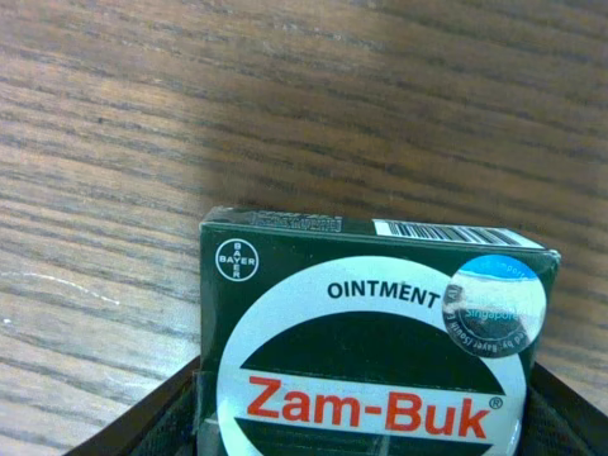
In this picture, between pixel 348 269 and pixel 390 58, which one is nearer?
pixel 348 269

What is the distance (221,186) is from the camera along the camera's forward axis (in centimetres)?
9.7

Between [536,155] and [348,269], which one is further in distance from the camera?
[536,155]

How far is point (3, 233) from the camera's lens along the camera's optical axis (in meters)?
0.106

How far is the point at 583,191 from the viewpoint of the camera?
0.284ft

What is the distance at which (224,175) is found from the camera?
97 mm

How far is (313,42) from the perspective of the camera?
8.9 centimetres

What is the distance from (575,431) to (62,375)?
115mm

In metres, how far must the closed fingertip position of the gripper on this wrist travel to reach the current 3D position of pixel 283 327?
0.034

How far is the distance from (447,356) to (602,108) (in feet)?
0.214

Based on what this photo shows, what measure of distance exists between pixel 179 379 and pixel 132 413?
13 millimetres

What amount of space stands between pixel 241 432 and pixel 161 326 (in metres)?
0.042

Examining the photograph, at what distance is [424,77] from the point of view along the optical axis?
0.087 m

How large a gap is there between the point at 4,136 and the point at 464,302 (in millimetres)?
107

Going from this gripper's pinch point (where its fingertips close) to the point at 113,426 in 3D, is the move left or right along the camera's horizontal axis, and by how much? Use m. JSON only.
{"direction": "left", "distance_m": 0.038}

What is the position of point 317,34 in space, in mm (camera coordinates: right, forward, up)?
(3, 89, 42)

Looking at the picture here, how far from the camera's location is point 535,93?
0.084 meters

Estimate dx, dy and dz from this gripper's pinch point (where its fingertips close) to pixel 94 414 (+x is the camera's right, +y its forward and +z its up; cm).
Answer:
(-6.3, 1.7, -1.4)

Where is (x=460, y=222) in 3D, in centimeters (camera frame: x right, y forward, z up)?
(3.6, 9.1, 0.1)

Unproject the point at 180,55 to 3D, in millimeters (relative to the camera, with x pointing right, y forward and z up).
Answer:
(-27, 93, 38)

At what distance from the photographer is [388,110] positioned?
0.089 meters

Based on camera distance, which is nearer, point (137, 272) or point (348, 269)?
point (348, 269)

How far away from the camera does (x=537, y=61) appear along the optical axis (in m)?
0.083

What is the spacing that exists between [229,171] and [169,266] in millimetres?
27
